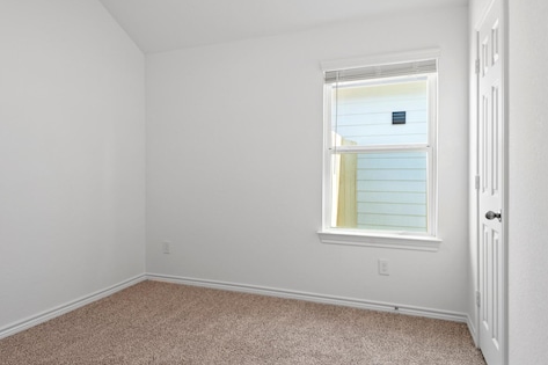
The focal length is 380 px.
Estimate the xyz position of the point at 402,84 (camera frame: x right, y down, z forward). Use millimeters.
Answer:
(1043, -803, 3162)

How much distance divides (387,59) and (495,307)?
1.94 meters

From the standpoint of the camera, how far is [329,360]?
2.30m

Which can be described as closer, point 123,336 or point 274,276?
point 123,336

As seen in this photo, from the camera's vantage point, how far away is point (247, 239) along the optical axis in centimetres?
357

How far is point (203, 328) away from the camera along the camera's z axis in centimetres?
275

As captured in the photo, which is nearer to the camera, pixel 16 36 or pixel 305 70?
pixel 16 36

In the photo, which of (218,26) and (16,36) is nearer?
(16,36)

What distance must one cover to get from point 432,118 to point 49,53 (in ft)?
9.91

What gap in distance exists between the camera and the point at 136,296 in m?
3.45

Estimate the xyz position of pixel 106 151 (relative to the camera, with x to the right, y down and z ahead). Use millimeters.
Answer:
(-1535, -286, 3447)

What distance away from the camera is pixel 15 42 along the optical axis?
2.62 metres

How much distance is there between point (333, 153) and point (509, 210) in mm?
1741

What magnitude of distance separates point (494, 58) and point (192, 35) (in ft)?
8.48

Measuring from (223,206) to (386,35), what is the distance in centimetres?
205

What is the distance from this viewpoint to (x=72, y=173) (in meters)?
3.10

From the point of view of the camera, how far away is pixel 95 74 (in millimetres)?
3318

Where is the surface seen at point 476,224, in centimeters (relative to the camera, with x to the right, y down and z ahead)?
(128, 26, 249)

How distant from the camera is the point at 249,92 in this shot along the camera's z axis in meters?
3.52

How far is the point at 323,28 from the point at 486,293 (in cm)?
233

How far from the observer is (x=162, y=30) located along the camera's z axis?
11.8ft
